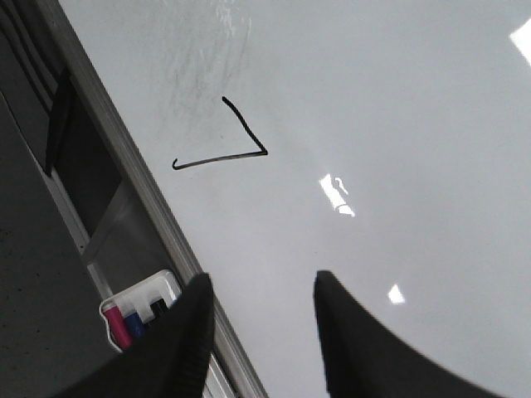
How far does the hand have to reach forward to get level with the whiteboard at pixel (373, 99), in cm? 19.8
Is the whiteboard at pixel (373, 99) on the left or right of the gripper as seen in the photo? right
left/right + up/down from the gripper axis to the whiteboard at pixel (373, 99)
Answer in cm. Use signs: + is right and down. 7.8, -2.9
